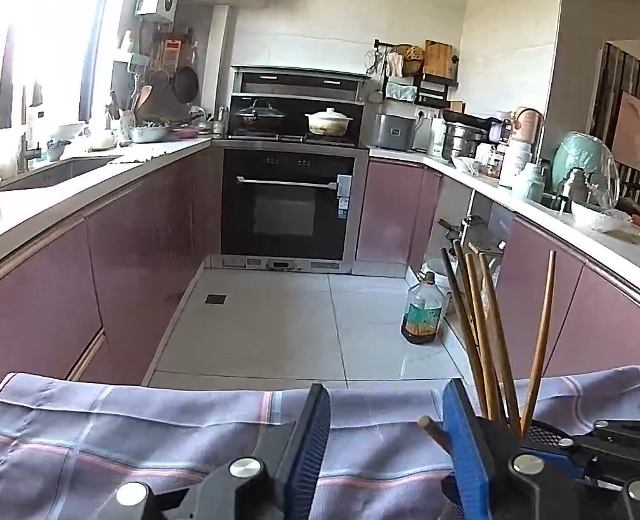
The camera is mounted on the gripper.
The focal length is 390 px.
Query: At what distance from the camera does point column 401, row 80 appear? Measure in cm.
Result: 246.8cm.
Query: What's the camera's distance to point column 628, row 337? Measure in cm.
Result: 64.9cm.
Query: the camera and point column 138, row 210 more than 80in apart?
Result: No.
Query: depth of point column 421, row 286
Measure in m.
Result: 1.725m.
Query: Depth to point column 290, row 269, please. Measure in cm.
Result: 242.7cm.
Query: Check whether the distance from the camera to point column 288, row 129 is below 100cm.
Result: No.
